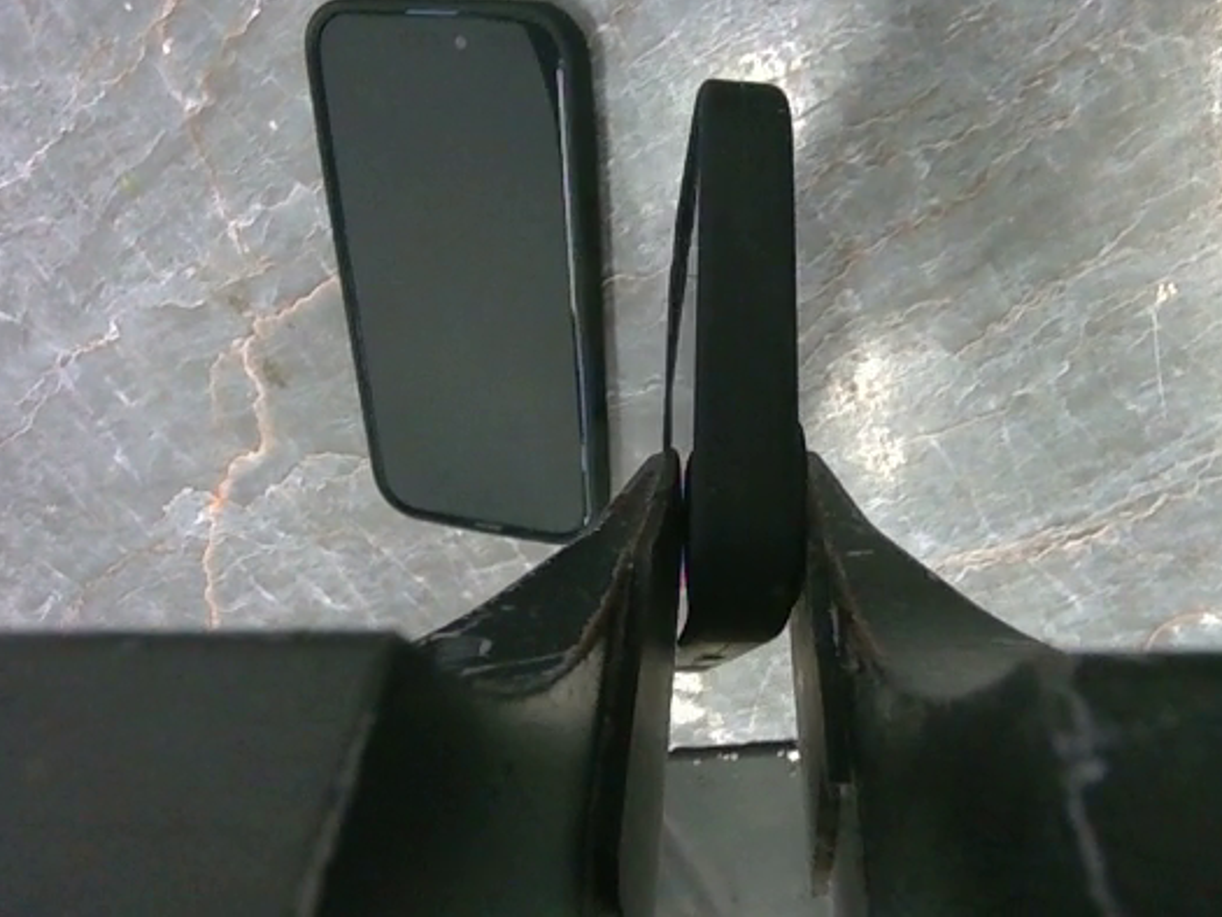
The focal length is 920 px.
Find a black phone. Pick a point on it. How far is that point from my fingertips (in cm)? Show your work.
Where the fingertips would meet: at (733, 476), depth ≈ 14.9 cm
Black phone: at (455, 112), depth ≈ 22.8 cm
Forward = object depth - fingertip depth = 22.8 - 14.9 = 7.9 cm
Right of the fingertips ≈ -7.1 cm
Down from the fingertips ≈ -8.1 cm
Total distance = √(forward² + right² + down²) = √(7.9² + (-7.1)² + (-8.1)²) = 13.4 cm
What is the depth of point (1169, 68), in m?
0.194
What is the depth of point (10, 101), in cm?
27.4
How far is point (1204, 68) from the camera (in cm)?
19.3
